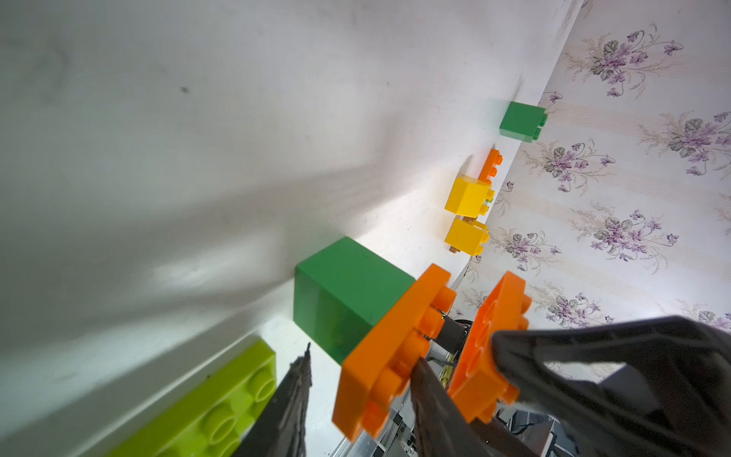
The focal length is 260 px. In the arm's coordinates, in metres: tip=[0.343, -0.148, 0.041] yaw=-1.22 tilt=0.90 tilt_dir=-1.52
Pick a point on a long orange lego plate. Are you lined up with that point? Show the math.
Long orange lego plate: at (379, 357)
Where the gripper would land if it went straight down: (332, 343)
Gap right in the image ≈ -0.001 m
Gap up in the image ≈ 0.023 m (as if seen from straight overhead; perspective puts the point's pixel below the landing spot)
Image right, in the arm's axes = (cos(yaw), sin(yaw)) = (cos(-1.22), sin(-1.22)) = (0.344, -0.939)
Image up, in the arm's axes = (-sin(yaw), cos(yaw)) = (0.939, 0.344)
Move = gap right · image right + gap up · image up = -0.001 · (0.344, -0.939) + 0.023 · (0.939, 0.344) = (0.021, 0.009) m
Target = tip + move = (0.343, -0.148) + (0.021, 0.009) = (0.364, -0.139) m
Distance to move = √(0.021² + 0.009²) = 0.023 m
Lined up (within 0.02 m)? 0.023 ≥ 0.02, so no
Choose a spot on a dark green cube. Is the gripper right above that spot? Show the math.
Dark green cube: at (347, 292)
Where the gripper would land if it went straight down: (332, 343)
Gap right in the image ≈ 0.011 m
Gap up in the image ≈ 0.021 m
Image right, in the arm's axes = (cos(yaw), sin(yaw)) = (cos(-1.22), sin(-1.22)) = (0.344, -0.939)
Image up, in the arm's axes = (-sin(yaw), cos(yaw)) = (0.939, 0.344)
Move = gap right · image right + gap up · image up = 0.011 · (0.344, -0.939) + 0.021 · (0.939, 0.344) = (0.024, -0.003) m
Target = tip + move = (0.343, -0.148) + (0.024, -0.003) = (0.367, -0.151) m
Distance to move = √(0.024² + (-0.003)²) = 0.024 m
Lined up (within 0.02 m)? 0.024 ≥ 0.02, so no
